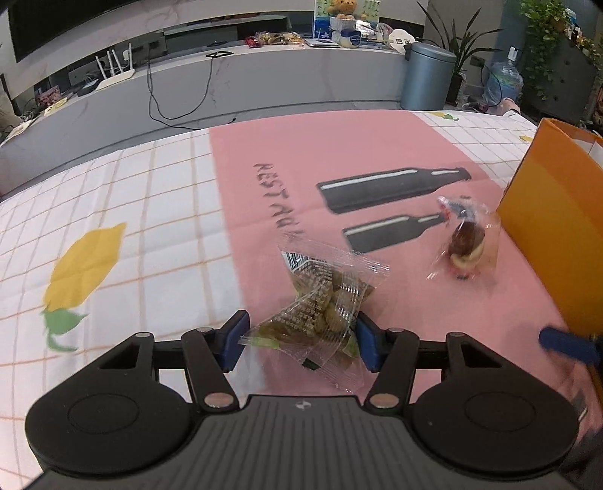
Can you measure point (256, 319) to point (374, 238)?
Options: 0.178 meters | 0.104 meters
0.104 meters
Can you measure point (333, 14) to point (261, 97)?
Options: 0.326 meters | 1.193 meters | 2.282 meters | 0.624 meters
0.624 meters
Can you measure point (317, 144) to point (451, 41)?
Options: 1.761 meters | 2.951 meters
1.761 meters
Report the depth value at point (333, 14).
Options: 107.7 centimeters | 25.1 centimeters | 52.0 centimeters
107.7 centimeters
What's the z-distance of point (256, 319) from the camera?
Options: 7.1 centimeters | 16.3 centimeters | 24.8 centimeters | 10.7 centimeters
16.3 centimeters
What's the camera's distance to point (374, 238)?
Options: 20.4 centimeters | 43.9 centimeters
20.4 centimeters
